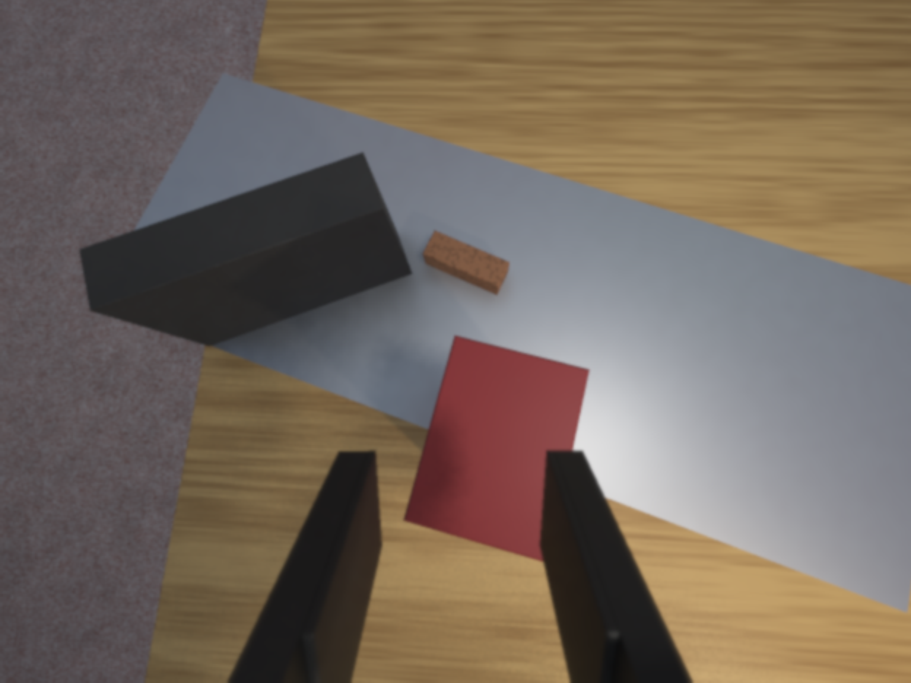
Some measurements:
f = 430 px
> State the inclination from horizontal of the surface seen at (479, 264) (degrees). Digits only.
0
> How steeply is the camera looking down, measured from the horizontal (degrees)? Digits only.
78
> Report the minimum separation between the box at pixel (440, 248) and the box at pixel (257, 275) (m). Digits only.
0.013
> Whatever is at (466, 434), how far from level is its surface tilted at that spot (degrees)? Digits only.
0
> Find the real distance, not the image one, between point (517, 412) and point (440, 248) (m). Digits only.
0.195
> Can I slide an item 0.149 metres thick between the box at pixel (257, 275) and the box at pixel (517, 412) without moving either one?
No.
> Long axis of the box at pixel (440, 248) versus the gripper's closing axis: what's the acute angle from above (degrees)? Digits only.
25
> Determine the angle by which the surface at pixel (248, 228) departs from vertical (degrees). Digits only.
90
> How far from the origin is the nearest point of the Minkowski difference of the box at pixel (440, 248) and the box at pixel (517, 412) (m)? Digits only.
0.070
